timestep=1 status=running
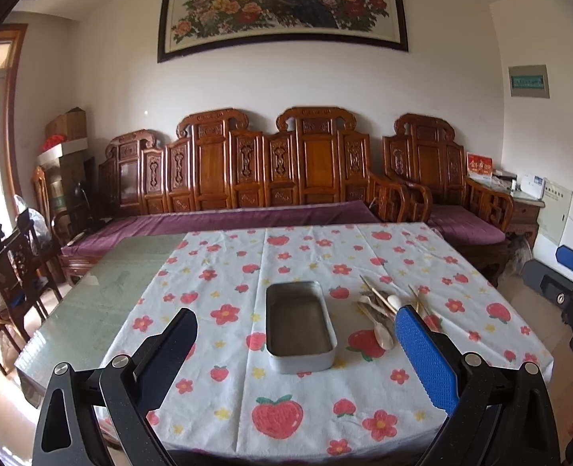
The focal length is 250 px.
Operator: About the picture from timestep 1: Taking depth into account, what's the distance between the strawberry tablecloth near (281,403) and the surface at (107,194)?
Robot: 2006 millimeters
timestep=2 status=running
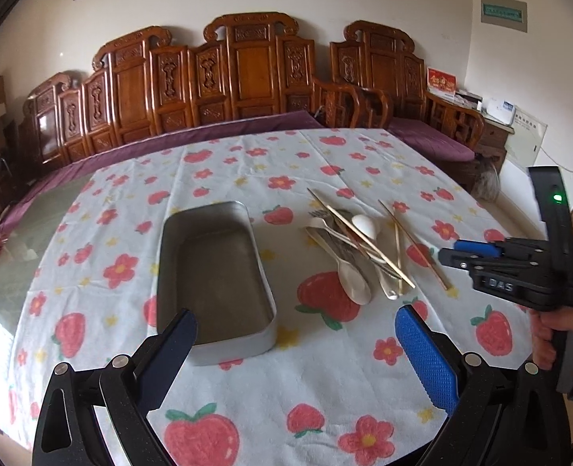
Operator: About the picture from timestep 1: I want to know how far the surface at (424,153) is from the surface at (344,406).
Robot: 1687 millimeters
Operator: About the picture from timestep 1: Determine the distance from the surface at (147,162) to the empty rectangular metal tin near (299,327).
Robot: 1665 millimeters
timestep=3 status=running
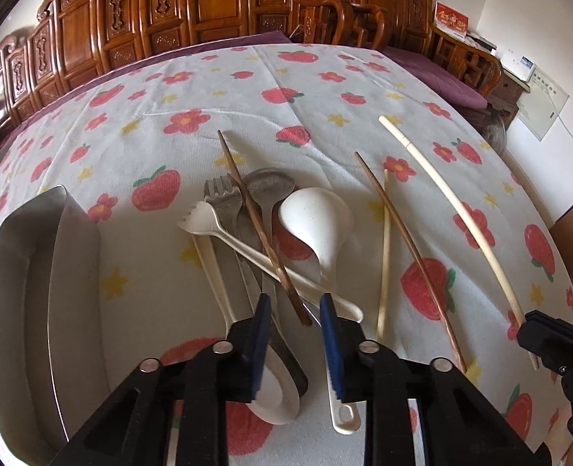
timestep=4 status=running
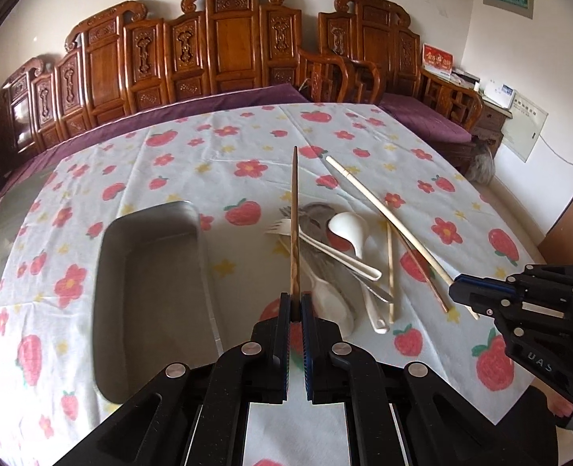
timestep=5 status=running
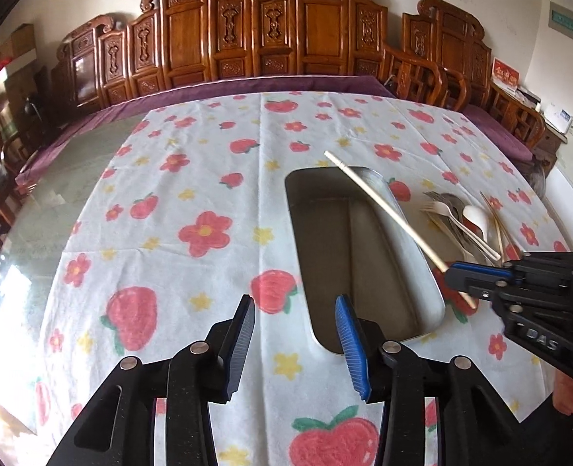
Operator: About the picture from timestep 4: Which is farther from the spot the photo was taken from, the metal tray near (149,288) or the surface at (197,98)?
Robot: the surface at (197,98)
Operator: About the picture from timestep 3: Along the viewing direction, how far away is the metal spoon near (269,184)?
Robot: 191 millimeters
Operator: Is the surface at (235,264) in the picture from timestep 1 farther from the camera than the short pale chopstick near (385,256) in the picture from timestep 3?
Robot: yep
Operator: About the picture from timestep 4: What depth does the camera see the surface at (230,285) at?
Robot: 254 millimeters
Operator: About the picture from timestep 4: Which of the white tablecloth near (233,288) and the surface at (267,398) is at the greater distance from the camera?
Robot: the white tablecloth near (233,288)
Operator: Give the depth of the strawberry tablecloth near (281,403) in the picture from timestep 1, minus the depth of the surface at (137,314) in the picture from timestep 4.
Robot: 103 millimeters
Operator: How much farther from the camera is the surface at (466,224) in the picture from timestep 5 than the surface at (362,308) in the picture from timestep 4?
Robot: 62 millimeters
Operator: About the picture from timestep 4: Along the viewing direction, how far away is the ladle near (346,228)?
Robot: 286 millimeters
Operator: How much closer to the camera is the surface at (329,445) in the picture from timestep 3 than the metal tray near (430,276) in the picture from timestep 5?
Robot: 93 millimeters
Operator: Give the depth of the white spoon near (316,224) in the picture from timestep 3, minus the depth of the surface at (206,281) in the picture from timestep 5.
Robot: -97 millimeters
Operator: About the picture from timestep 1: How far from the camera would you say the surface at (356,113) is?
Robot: 1470 millimeters
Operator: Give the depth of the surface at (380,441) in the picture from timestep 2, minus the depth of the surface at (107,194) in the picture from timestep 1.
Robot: -1425 millimeters
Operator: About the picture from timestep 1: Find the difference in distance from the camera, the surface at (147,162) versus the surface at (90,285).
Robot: 927 millimeters
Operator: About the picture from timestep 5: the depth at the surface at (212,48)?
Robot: 938 millimeters
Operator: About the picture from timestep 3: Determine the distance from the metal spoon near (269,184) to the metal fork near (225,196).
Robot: 37 millimeters
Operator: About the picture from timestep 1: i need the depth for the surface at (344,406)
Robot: 308 millimeters
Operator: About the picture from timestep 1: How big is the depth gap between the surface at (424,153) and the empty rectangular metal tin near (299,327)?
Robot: 990 millimeters
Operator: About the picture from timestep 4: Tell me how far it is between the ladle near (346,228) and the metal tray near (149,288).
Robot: 242 millimeters
